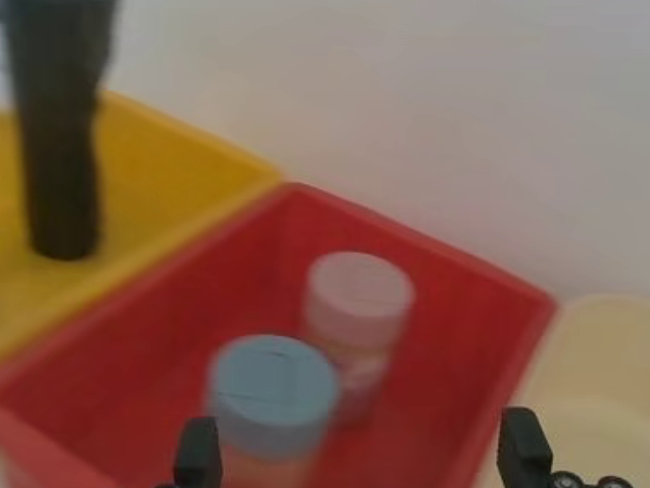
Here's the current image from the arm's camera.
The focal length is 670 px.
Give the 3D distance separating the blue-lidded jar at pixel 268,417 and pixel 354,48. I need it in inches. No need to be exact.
10 in
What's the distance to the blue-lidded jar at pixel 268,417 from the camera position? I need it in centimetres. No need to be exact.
26 cm
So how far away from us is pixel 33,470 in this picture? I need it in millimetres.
250 mm
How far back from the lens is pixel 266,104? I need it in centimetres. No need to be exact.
49 cm
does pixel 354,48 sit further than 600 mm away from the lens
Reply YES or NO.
NO
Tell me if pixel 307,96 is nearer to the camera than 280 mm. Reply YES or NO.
NO
